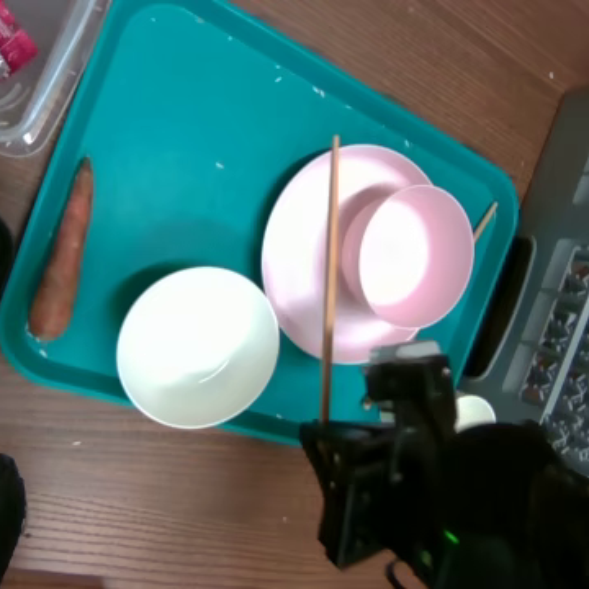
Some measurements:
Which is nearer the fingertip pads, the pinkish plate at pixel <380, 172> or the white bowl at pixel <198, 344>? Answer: Pretty sure it's the white bowl.
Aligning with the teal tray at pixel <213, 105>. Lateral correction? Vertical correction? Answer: It needs 0.050 metres to the left and 0.026 metres up.
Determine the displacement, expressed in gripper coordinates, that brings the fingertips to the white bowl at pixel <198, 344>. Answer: In the end effector's own frame, reaching the white bowl at pixel <198, 344> takes a move of 0.061 metres to the left, 0.140 metres down and 0.279 metres forward.
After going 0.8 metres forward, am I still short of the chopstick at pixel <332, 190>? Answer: No
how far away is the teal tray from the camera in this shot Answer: 0.400 metres, roughly.
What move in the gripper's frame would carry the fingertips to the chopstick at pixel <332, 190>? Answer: Measured from the fingertips in the end effector's frame, the chopstick at pixel <332, 190> lies 0.044 metres to the right, 0.041 metres down and 0.358 metres forward.
